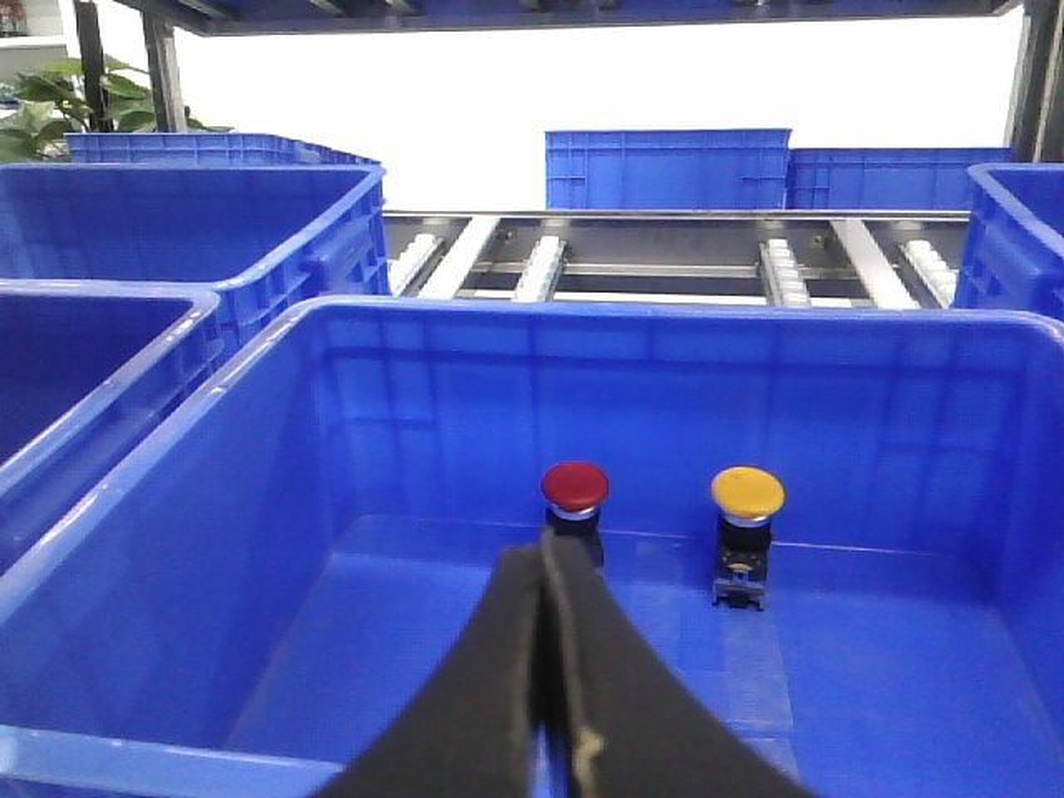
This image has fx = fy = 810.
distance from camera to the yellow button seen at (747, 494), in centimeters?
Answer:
I'd estimate 40.7 cm.
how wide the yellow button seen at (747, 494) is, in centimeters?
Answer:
I'd say 3.6 cm.
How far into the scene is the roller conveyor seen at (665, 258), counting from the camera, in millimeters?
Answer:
913 mm.
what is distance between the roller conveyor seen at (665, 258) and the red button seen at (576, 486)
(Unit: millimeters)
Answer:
It comes to 544 mm.
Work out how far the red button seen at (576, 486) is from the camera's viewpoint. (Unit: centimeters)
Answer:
It's 41.9 cm away.
